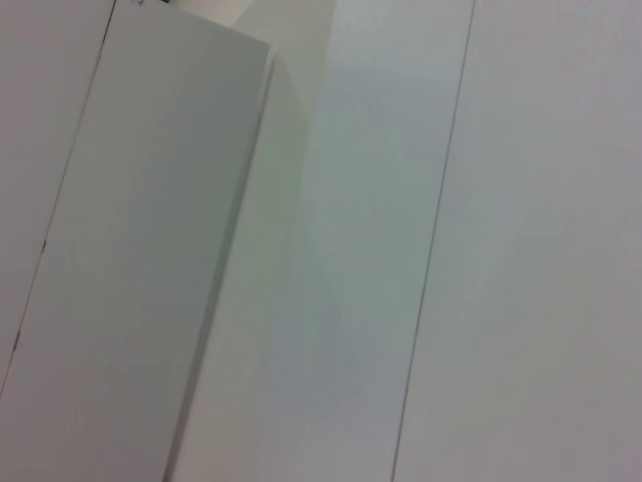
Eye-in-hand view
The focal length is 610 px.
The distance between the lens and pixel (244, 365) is 93.6 centimetres.
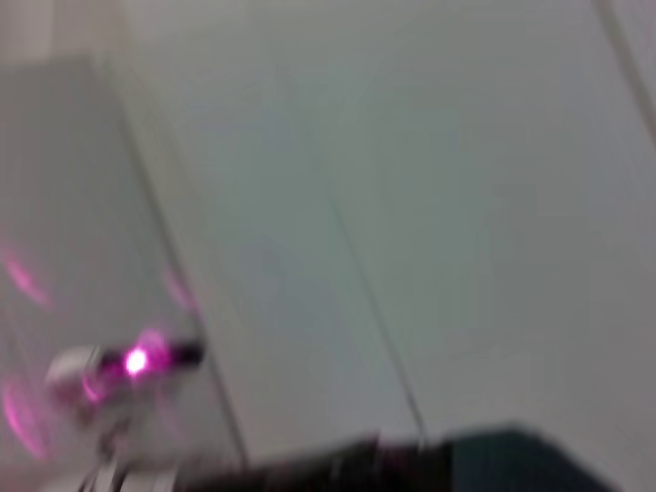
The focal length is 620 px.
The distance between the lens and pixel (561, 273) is 43.7 centimetres.
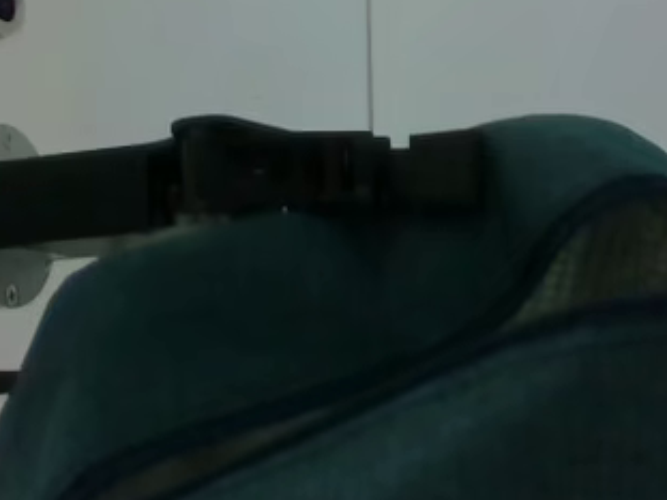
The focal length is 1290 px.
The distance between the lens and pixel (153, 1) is 86.2 centimetres.
